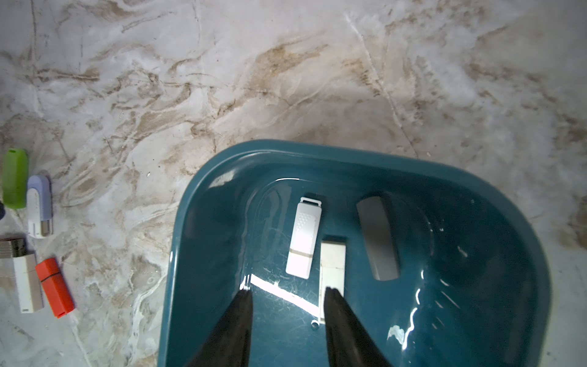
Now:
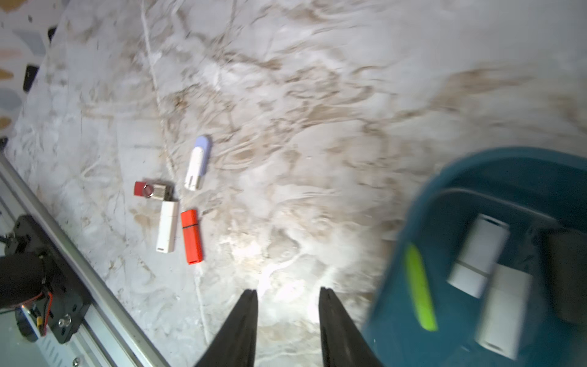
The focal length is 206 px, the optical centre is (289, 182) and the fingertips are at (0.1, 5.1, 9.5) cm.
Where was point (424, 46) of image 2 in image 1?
[229, 27]
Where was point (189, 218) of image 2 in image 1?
[45, 269]
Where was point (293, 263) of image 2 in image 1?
[158, 287]
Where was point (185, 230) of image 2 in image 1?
[44, 283]
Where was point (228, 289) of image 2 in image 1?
[106, 330]
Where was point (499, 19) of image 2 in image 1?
out of view
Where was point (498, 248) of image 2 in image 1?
[316, 228]
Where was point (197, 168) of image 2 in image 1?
[38, 213]
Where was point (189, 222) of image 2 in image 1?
[46, 274]
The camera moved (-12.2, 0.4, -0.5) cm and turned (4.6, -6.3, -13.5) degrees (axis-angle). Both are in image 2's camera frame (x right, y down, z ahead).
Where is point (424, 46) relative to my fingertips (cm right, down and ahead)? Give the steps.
In image 1: (229, 27)
Lens distortion: small
Corrected for the turn = (229, 27) rotated by (-4.6, 6.3, 13.5) degrees = (288, 47)
Parallax in x = 288 − 424 = -136 px
Pixels from centre = 288 − 289 = -1 px
Depth = (focal length × move right − pixels from centre × move ahead) ÷ parallax = (206 × (-12.2) − (-1) × (-0.5)) ÷ (-136) = (-2513.2 − 0.5) ÷ (-136) = -2513.7 ÷ (-136) = 18.5 cm
Right of the camera ≈ 12.1 cm
Down from the camera ≈ -11.4 cm
Offset = (right, down, depth) − fingertips = (12.1, -11.4, 18.5) − (0.1, 5.1, 9.5) = (12.0, -16.5, 9.0) cm
Would closing now pinch that exact spot? no
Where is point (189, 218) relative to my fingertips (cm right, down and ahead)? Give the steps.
In image 1: (45, 269)
Lens distortion: small
Corrected for the turn = (45, 269) rotated by (-4.6, 6.3, 13.5) degrees = (75, 225)
Parallax in x = 75 − 189 = -114 px
Pixels from centre = 75 − 289 = -214 px
Depth = (focal length × move right − pixels from centre × move ahead) ÷ parallax = (206 × (-12.2) − (-214) × (-0.5)) ÷ (-114) = (-2513.2 − 107) ÷ (-114) = -2620.2 ÷ (-114) = 23.0 cm
Right of the camera ≈ -11.2 cm
Down from the camera ≈ 3.7 cm
Offset = (right, down, depth) − fingertips = (-11.2, 3.7, 23.0) − (0.1, 5.1, 9.5) = (-11.3, -1.4, 13.5) cm
Would closing now pinch that exact spot? no
